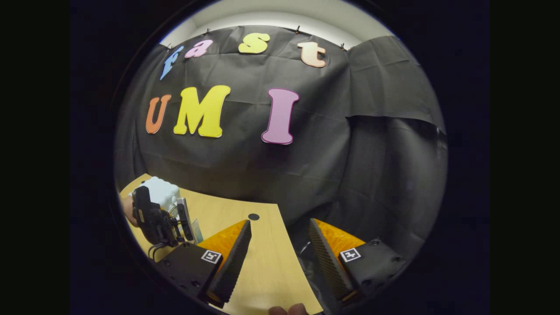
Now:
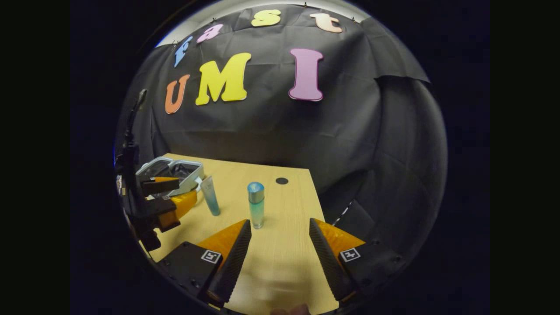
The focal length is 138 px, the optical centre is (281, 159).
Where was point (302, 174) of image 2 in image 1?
[271, 208]
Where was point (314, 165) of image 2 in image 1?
[282, 201]
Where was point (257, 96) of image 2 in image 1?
[231, 136]
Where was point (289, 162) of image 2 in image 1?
[259, 198]
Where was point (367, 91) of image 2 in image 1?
[337, 131]
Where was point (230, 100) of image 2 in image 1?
[206, 136]
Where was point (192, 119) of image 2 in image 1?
[169, 146]
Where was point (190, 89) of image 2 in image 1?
[170, 113]
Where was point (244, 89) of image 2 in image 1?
[220, 127]
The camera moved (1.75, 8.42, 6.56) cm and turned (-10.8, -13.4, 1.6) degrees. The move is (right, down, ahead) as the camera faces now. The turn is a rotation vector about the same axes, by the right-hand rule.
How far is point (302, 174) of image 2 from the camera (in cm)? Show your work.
Match in image 1: (271, 208)
Lens distortion: too large to triangulate
Depth ≈ 63.8 cm
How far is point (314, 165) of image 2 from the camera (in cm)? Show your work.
Match in image 1: (282, 201)
Lens distortion: too large to triangulate
Depth ≈ 69.8 cm
